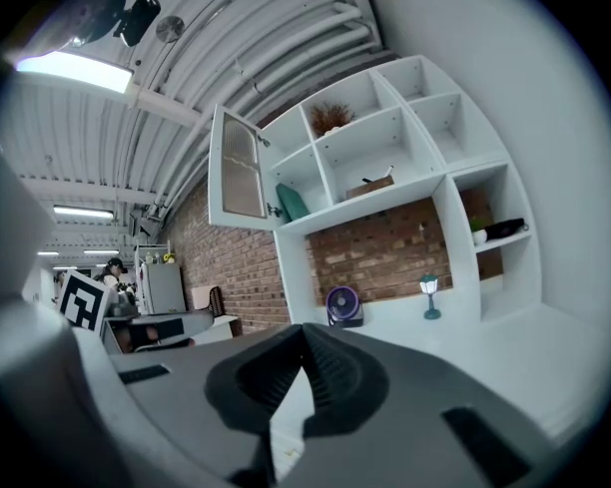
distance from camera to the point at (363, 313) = 65.7 centimeters
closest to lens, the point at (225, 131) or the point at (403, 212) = the point at (225, 131)
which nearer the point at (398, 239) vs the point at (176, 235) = the point at (398, 239)
